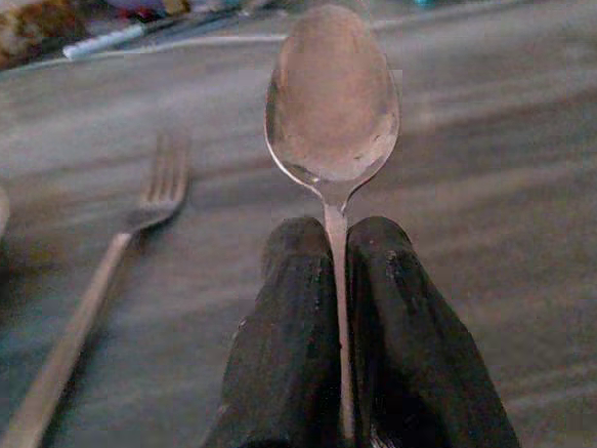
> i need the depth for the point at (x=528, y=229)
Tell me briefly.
13.3 centimetres, roughly.
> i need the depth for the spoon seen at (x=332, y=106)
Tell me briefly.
12.3 centimetres, roughly.
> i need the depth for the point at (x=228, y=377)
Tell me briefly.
6.1 centimetres, roughly.
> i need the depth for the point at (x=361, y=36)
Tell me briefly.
12.9 centimetres, roughly.
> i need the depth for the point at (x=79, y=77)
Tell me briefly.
35.4 centimetres, roughly.
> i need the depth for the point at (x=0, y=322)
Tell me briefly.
15.2 centimetres, roughly.
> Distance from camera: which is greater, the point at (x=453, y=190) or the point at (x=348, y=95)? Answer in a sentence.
My answer is the point at (x=453, y=190).
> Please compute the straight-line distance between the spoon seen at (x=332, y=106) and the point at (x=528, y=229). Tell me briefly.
Roughly 7.5 centimetres.
